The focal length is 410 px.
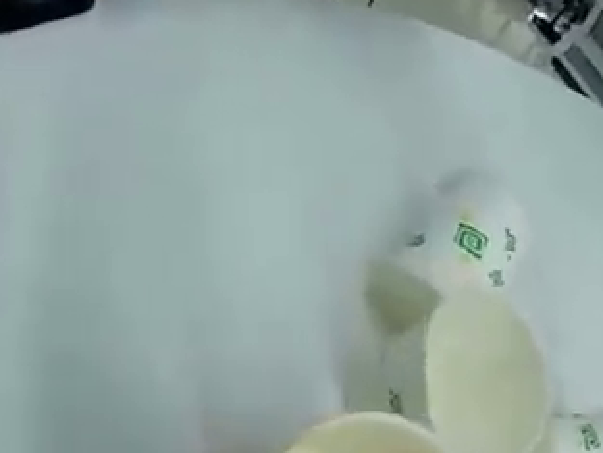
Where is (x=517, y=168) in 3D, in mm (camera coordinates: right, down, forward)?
(216, -63, 361)

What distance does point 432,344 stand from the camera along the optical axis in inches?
5.20

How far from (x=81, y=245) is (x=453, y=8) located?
311.4 centimetres

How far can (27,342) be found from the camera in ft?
0.511

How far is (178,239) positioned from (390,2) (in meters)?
2.457

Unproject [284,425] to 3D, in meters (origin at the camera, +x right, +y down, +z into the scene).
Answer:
(-0.006, 0.096, 0.180)

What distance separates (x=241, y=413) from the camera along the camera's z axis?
0.176 meters

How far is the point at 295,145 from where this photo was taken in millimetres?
269

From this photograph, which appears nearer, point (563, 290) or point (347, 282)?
point (347, 282)

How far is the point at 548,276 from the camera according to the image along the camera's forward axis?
30.6 centimetres

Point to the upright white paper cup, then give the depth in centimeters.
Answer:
[486,376], 13.8 centimeters

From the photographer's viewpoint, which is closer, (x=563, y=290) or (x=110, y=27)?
(x=110, y=27)

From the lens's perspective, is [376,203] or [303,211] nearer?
[303,211]

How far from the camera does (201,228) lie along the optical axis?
0.216 meters

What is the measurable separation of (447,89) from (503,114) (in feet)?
0.270

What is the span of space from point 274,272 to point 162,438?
10.4cm

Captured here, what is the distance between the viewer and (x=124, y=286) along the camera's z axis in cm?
18.6

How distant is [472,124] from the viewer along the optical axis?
0.366 m
